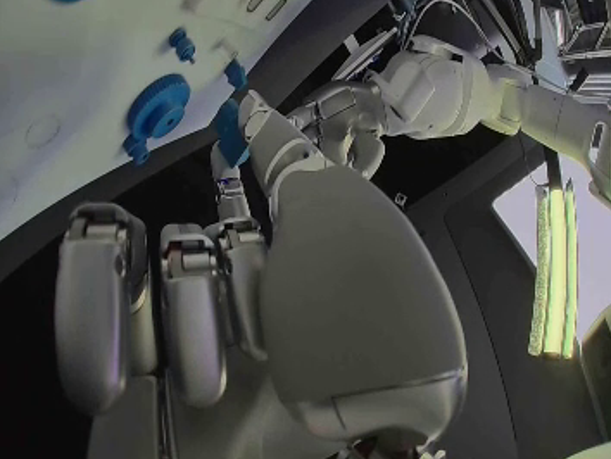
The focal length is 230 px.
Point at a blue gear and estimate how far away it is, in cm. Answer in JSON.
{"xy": [159, 107], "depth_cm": 16.8}
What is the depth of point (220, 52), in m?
0.199
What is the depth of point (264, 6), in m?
0.170
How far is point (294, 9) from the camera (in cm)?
21.9
